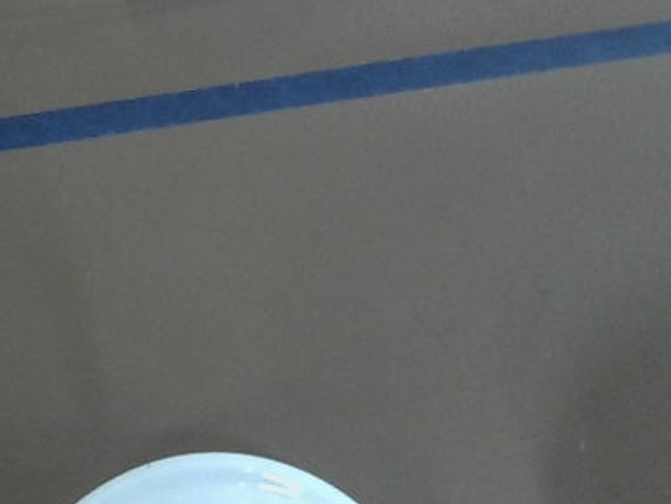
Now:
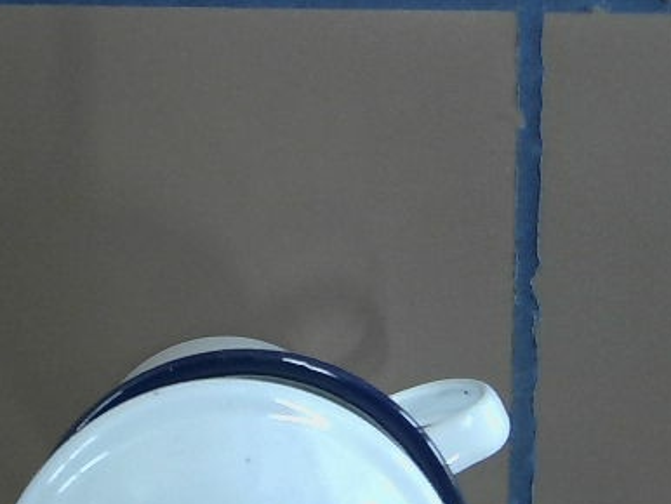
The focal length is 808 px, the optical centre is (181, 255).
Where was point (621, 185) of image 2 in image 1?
out of view
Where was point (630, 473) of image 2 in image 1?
out of view
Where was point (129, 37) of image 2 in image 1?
out of view
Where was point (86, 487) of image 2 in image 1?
out of view
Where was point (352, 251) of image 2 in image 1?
out of view
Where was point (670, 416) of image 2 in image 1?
out of view
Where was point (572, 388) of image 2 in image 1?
out of view
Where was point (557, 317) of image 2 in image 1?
out of view
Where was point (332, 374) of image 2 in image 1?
out of view
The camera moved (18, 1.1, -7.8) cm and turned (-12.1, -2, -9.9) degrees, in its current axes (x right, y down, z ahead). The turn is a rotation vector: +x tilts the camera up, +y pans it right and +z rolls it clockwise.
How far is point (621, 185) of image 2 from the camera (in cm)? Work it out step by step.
Same point in image 1: out of view, so can't triangulate
Depth by eye ≈ 29.2 cm
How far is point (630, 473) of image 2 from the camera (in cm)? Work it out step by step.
Same point in image 1: out of view, so can't triangulate
Depth by eye ≈ 29.3 cm
